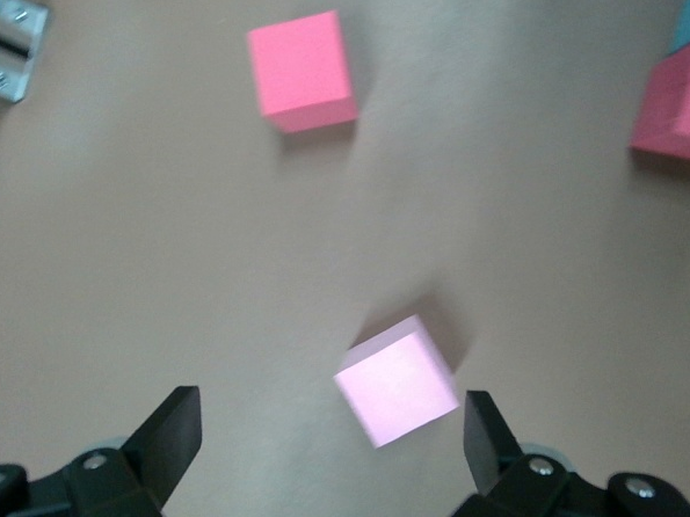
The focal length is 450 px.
How far from the tips of my gripper is the deep pink block at pixel (684, 117)? approx. 11.2 inches
